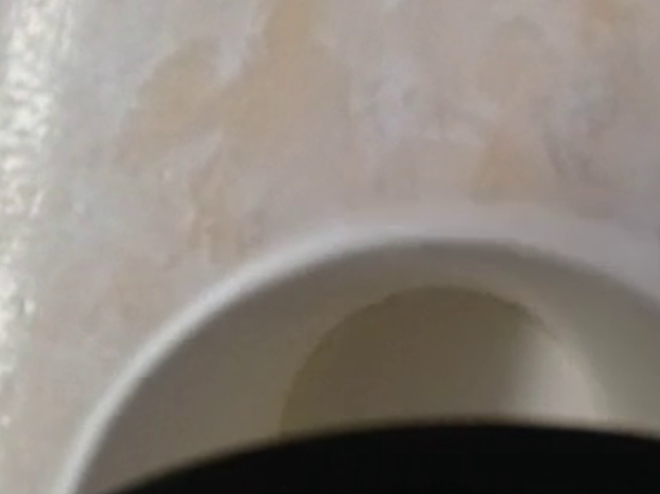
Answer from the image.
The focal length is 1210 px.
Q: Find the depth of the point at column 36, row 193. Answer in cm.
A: approximately 23.4 centimeters
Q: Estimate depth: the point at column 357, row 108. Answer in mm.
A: approximately 228 millimeters
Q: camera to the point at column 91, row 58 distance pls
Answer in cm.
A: approximately 23.2 centimeters
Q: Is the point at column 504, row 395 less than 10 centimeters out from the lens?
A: no
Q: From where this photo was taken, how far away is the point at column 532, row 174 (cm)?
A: approximately 22.5 centimeters
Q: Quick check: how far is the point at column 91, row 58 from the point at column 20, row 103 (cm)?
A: approximately 1.7 centimeters
